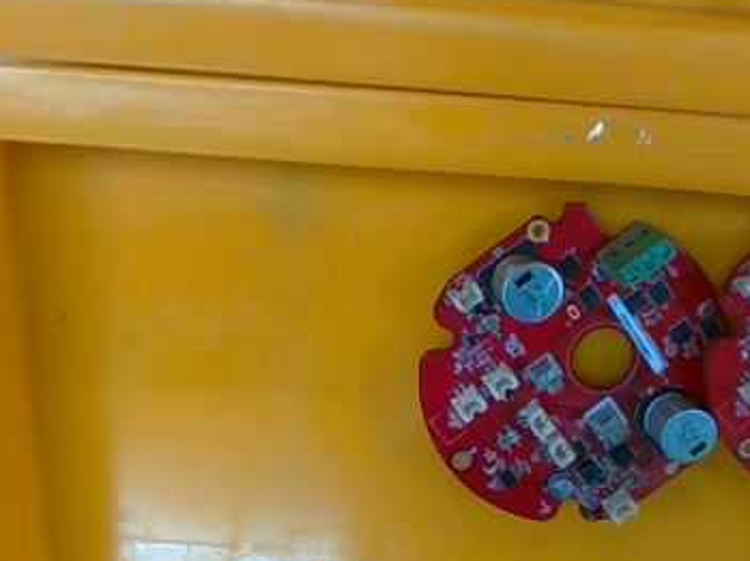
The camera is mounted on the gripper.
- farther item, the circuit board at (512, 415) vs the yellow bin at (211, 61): The circuit board
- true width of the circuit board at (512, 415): 0.080 meters
